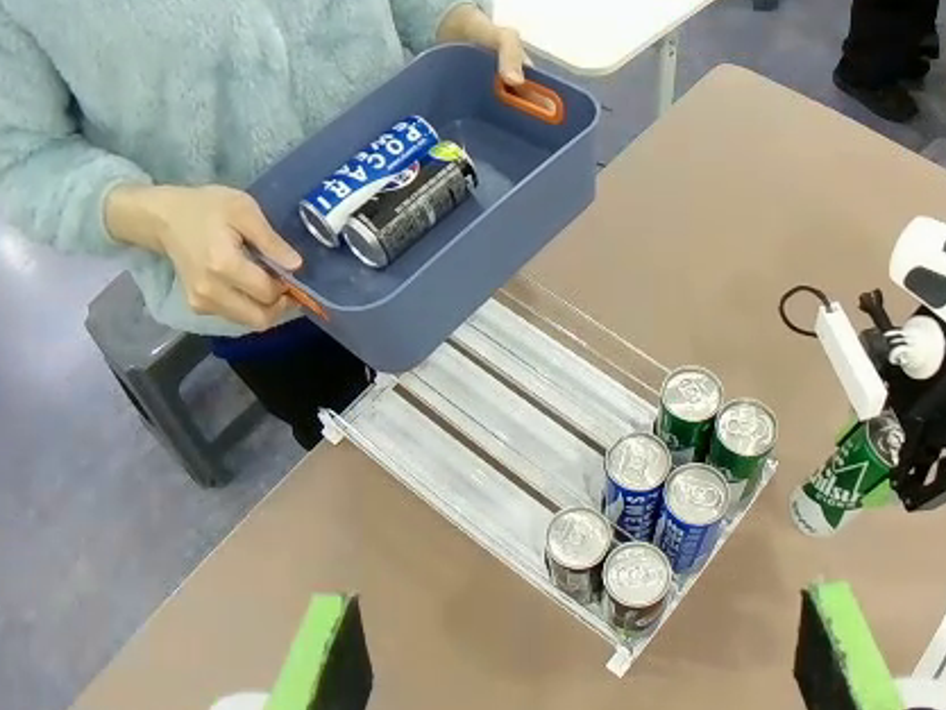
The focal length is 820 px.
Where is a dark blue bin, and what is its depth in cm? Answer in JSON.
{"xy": [391, 314], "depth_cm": 56.9}
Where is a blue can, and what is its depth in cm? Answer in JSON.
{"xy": [395, 150], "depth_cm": 67.3}
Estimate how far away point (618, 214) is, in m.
0.959
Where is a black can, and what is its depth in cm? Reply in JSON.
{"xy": [391, 223], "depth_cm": 63.3}
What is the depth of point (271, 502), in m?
0.764
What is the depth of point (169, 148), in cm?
63.1
